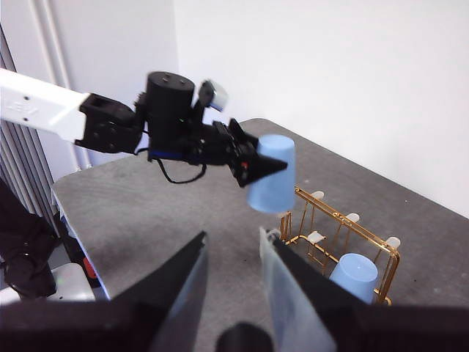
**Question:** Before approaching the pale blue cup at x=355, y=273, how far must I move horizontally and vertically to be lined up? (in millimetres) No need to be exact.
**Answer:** 167 right; 236 down

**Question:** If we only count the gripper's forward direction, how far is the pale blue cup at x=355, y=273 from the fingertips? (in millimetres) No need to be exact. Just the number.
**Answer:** 293

